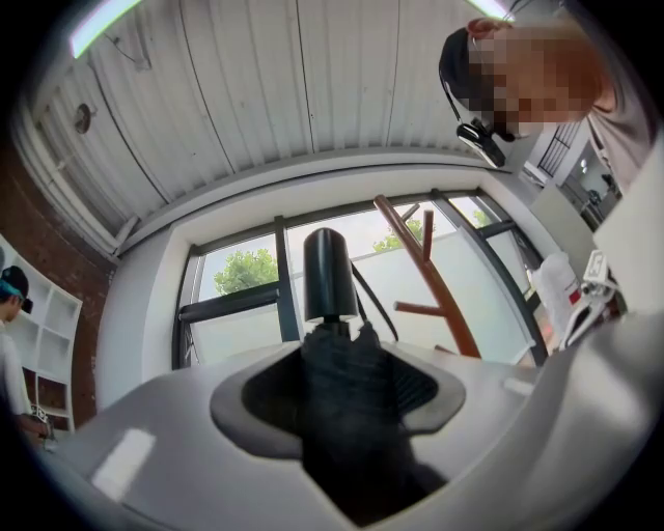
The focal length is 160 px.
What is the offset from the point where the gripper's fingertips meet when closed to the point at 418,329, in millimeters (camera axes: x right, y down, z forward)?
(510, 349, 773)

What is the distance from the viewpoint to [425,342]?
0.837m

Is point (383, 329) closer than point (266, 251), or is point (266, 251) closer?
point (383, 329)

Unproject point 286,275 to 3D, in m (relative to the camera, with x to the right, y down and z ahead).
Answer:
(-0.327, 0.064, 1.003)

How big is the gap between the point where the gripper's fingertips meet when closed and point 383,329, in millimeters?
908

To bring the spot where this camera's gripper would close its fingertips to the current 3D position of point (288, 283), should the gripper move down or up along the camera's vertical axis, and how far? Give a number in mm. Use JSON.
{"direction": "down", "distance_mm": 62}

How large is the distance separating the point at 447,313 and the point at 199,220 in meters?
1.673

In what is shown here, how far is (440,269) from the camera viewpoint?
109.4 centimetres

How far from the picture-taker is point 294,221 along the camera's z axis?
4.556 feet

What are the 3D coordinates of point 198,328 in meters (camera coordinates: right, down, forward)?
(-1.050, 0.478, 0.921)

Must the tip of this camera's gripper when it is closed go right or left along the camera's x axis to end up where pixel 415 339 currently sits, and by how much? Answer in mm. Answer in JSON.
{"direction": "right", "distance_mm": 479}

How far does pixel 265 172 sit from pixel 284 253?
0.682 metres

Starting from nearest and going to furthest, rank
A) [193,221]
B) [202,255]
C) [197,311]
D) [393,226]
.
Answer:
1. [393,226]
2. [197,311]
3. [193,221]
4. [202,255]

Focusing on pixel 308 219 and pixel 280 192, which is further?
pixel 308 219

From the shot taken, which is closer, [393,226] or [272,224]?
[393,226]

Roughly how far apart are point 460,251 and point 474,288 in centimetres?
35.9

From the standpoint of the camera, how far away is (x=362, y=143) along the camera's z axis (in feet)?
4.081

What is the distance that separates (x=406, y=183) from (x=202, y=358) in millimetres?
2298

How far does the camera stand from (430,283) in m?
0.278

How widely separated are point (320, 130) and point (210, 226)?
1.269m

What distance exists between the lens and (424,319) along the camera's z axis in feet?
2.984

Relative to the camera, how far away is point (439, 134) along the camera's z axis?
124.1cm

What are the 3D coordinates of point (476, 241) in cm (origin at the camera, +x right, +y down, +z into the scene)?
(129.6, -22.8, 115.5)

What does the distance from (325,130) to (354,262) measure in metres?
1.156

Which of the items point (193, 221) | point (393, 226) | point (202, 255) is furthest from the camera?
point (202, 255)

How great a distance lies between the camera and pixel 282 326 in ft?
2.729

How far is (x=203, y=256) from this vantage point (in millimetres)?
1306
